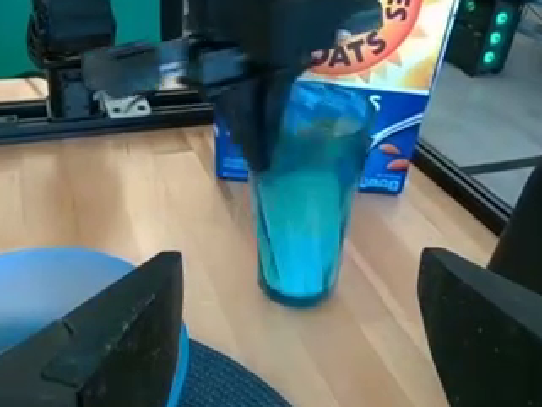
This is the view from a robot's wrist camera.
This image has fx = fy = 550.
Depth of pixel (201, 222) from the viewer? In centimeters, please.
51.1 centimetres.
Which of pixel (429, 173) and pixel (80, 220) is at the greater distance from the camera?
Pixel (429, 173).
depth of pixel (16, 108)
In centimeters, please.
61.9 centimetres.
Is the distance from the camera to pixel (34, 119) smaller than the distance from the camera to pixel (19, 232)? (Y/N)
N.
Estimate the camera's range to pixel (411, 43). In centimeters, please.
49.4 centimetres.
